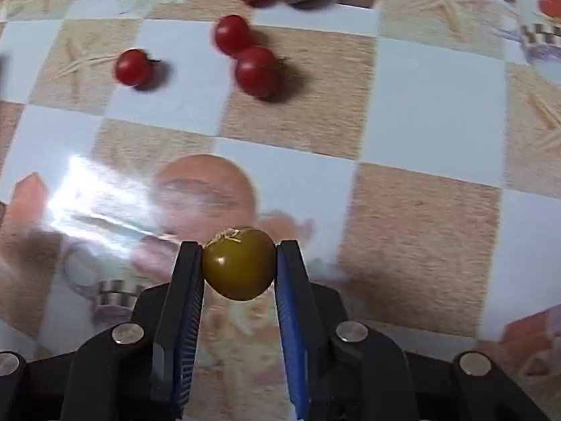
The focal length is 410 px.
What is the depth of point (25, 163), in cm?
22.0
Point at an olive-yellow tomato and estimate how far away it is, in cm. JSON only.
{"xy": [240, 257], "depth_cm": 10.7}
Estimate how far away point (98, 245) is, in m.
0.190
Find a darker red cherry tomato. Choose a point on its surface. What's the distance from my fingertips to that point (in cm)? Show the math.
Where the fingertips would meet: at (239, 265), depth ≈ 12.9 cm
Darker red cherry tomato: at (255, 64), depth ≈ 17.6 cm
Forward = object depth − fingertip depth = 17.6 − 12.9 = 4.7 cm
Right of the fingertips ≈ 0.7 cm
Down from the fingertips ≈ -7.4 cm
Straight-line distance = √(forward² + right² + down²) = √(4.7² + 0.7² + (-7.4)²) = 8.8 cm
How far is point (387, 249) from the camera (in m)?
0.155
